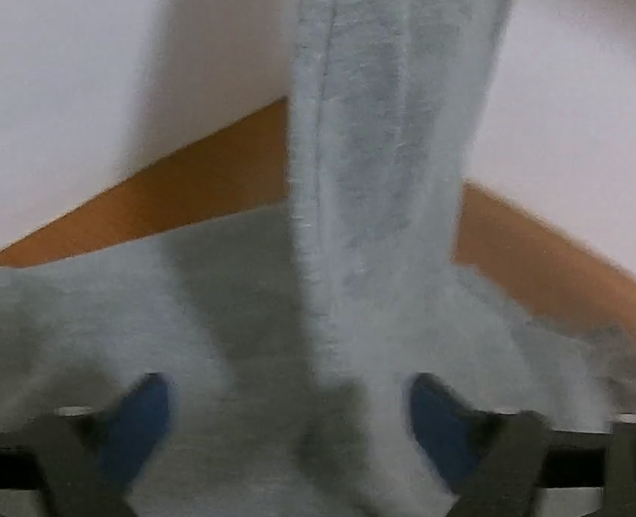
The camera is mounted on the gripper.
the depth at point (251, 127)?
[a] 95 millimetres
[b] 431 millimetres
[c] 203 millimetres
[d] 45 millimetres
=> b
the depth at point (443, 422)?
[a] 209 millimetres
[b] 390 millimetres
[c] 60 millimetres
[d] 112 millimetres
=> d
the depth at point (33, 11)?
[a] 194 millimetres
[b] 402 millimetres
=> a
the depth at point (231, 146)?
[a] 758 millimetres
[b] 1443 millimetres
[c] 209 millimetres
[d] 398 millimetres
=> d
the depth at point (76, 81)?
[a] 169 millimetres
[b] 244 millimetres
=> b
the depth at point (60, 210)?
[a] 279 millimetres
[b] 531 millimetres
[c] 1014 millimetres
=> a
How far is point (49, 361) from where the picture was taken?
[a] 93 millimetres
[b] 48 millimetres
[c] 357 millimetres
[d] 182 millimetres
=> d
In three-dimensional space, how far apart are point (76, 81) and point (49, 361)?
[a] 69 millimetres
[b] 34 millimetres
[c] 137 millimetres
=> c
